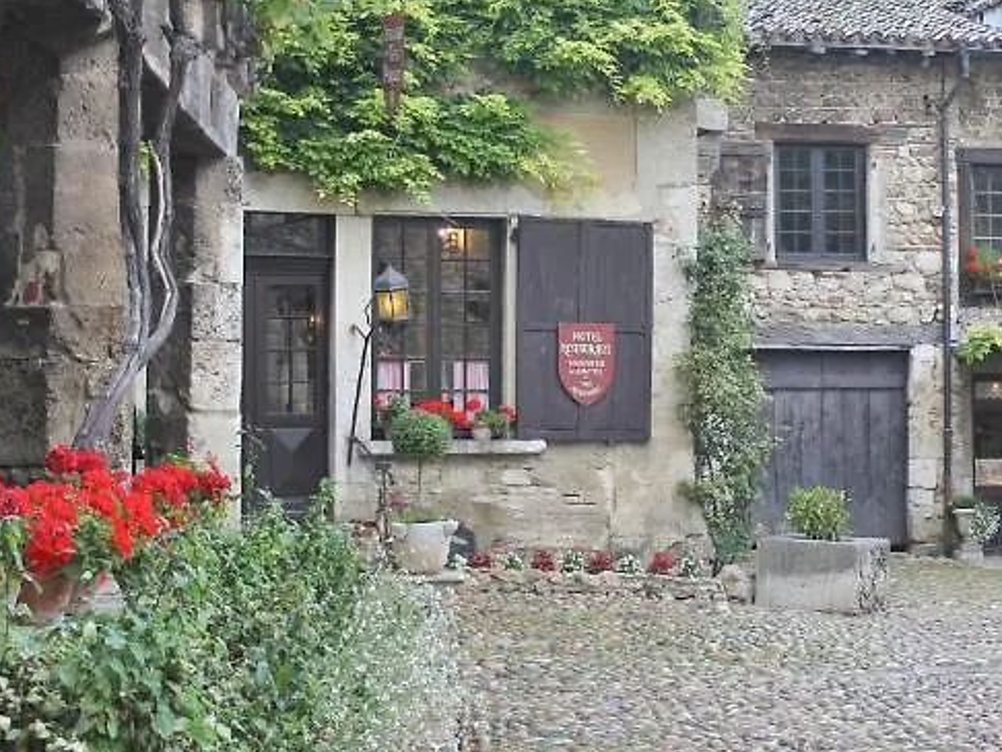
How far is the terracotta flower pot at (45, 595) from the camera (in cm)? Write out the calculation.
Endpoints: (20, 588), (81, 588)
Actual size ≈ 13.0 cm
Size in the image = 81 - 20 = 61 px
Focal length ≈ 2200 px
Depth = focal length × actual size / size in the image = 2200 × 13.0 / 61 = 468.9 cm
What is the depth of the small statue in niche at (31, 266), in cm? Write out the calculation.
Endpoints: (42, 224), (16, 308)
Actual size ≈ 26.6 cm
Size in the image = √((42 - 16)² + (308 - 224)²) = 88 px
Depth = focal length × actual size / size in the image = 2200 × 26.6 / 88 = 665.0 cm
